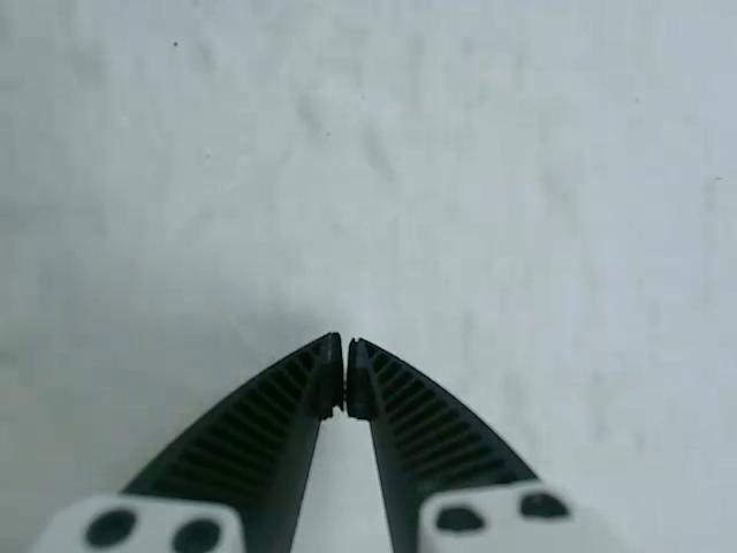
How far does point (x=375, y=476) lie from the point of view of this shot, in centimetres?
12.6 cm.
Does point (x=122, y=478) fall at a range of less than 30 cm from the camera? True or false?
True.
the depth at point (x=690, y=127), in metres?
0.138 m.
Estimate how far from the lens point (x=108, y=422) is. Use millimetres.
122 mm.
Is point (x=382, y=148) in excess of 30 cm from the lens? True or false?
False.
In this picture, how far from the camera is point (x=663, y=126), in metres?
0.138 m.
